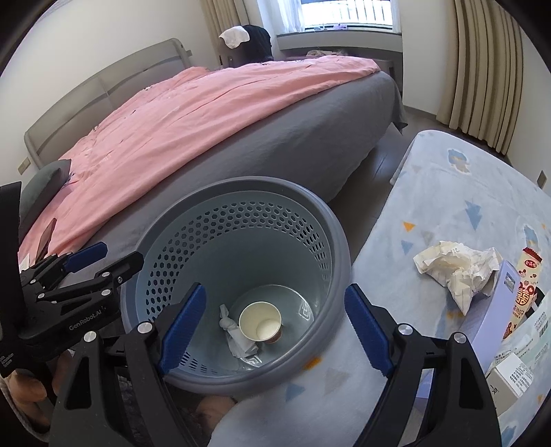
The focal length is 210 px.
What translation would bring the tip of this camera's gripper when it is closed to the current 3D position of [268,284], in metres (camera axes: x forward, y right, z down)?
(0.319, -0.018, 0.082)

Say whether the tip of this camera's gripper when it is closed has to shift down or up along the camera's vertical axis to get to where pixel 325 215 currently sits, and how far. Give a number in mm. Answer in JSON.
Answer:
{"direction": "up", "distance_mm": 51}

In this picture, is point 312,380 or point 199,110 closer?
point 312,380

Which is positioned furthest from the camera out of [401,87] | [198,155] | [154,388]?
[401,87]

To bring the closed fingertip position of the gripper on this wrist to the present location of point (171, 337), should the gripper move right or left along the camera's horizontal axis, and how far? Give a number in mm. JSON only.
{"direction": "left", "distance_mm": 43}

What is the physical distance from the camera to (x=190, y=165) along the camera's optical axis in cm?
32.1

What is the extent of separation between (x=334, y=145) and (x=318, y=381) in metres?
0.51

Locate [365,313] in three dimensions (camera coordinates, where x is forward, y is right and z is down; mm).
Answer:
(84, 40, 38)

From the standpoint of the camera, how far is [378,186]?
0.92 m

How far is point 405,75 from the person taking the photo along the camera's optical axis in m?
1.16

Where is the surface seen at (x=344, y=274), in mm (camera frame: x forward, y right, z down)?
(166, 57, 37)

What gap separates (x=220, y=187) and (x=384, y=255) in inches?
8.95

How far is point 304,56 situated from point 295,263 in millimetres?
2302

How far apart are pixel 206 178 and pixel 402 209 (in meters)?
0.29

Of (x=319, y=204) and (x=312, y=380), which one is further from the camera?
(x=319, y=204)

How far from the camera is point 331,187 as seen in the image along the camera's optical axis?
56.8cm

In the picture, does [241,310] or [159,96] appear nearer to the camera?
[241,310]

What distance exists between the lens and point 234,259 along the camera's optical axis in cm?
37.6

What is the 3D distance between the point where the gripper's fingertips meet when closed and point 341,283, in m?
0.06

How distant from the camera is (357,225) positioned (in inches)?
31.75

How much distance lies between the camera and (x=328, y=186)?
1.826 feet

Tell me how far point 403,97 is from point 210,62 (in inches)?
87.77

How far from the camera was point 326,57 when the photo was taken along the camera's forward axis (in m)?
0.71

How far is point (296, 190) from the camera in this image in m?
0.24

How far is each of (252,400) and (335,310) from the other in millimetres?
101

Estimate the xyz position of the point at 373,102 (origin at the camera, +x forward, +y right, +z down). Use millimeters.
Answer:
(596, 346, -458)

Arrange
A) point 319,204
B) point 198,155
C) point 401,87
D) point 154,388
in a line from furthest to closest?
1. point 401,87
2. point 198,155
3. point 319,204
4. point 154,388
